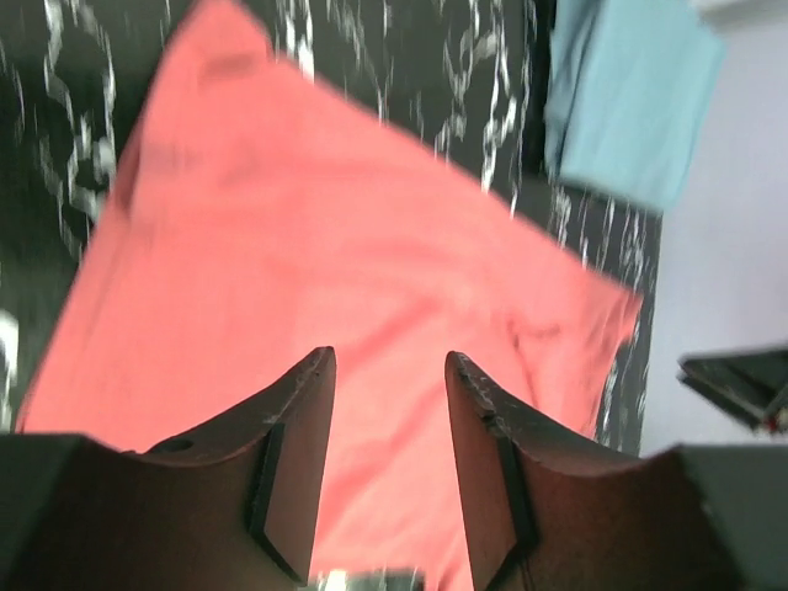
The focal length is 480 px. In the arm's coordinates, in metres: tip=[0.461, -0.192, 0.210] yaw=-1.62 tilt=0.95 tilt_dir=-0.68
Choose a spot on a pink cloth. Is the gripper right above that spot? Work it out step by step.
Pink cloth: at (275, 227)
Where the gripper would land: (196, 294)
Gap right in the image ≈ 0.052 m
Gap up in the image ≈ 0.042 m
Image right, in the arm's axes = (cos(yaw), sin(yaw)) = (cos(-1.62), sin(-1.62)) = (-0.049, -0.999)
Image up, in the arm's axes = (-sin(yaw), cos(yaw)) = (0.999, -0.049)
Move = gap right · image right + gap up · image up = 0.052 · (-0.049, -0.999) + 0.042 · (0.999, -0.049) = (0.039, -0.054) m
New position = tip + move = (0.461, -0.192) + (0.039, -0.054) = (0.500, -0.246) m
Length of the move = √(0.039² + (-0.054)²) = 0.067 m
Lined up (within 0.02 m)? 0.067 ≥ 0.02, so no
